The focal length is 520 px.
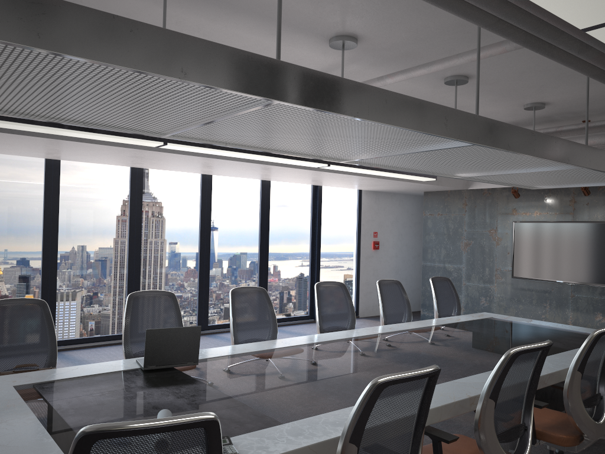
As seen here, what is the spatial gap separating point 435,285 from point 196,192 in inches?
159

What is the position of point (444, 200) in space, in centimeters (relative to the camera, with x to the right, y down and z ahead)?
(270, -50, 996)

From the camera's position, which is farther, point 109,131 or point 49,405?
point 109,131

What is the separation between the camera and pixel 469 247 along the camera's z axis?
31.2ft

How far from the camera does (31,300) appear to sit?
3.71 metres

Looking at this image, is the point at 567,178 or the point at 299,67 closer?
the point at 299,67

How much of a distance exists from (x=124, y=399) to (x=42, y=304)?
131cm

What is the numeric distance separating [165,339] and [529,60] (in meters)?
4.07

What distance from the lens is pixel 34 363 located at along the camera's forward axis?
347 centimetres

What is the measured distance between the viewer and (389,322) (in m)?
5.78

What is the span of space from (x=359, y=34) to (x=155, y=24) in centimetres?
169

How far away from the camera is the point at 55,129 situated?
13.9 ft

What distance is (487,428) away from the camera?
260cm

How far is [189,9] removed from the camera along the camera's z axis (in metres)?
3.99

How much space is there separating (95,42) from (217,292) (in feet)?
22.7

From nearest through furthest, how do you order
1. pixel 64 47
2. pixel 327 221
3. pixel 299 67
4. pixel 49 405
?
pixel 64 47
pixel 299 67
pixel 49 405
pixel 327 221

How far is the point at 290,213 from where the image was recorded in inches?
374

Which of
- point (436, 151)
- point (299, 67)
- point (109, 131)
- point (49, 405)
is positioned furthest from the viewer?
point (109, 131)

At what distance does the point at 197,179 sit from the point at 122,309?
2291 mm

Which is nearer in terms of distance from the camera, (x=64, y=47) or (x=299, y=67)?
(x=64, y=47)

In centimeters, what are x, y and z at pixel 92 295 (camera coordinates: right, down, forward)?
(-295, 96, 735)

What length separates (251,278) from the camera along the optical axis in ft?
29.5

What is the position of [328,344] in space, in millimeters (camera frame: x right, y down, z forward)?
(221, 984, 4398)
